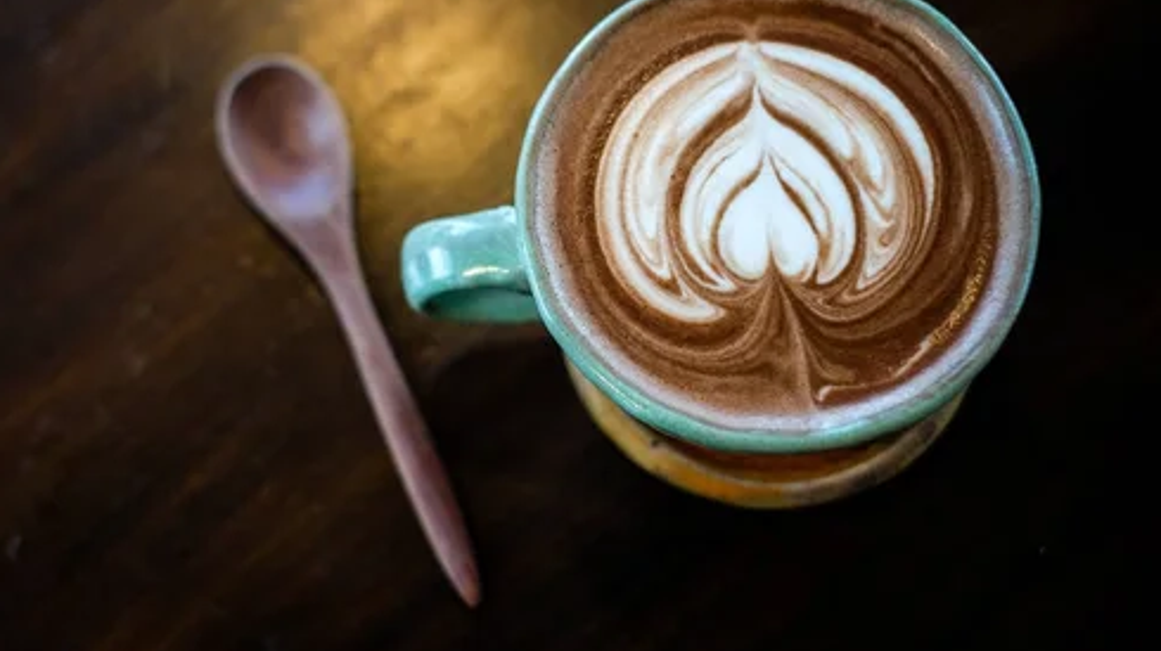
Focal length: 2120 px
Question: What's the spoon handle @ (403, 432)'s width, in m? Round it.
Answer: 0.01 meters.

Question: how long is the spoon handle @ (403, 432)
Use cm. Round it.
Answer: 8 centimeters.

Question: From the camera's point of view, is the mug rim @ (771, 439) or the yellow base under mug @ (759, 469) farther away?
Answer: The yellow base under mug.

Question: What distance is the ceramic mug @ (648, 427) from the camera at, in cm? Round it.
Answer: 44 centimeters.

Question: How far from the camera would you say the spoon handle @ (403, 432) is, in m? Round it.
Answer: 0.45 meters.

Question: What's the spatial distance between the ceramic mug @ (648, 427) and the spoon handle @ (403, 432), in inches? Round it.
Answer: 2 inches.

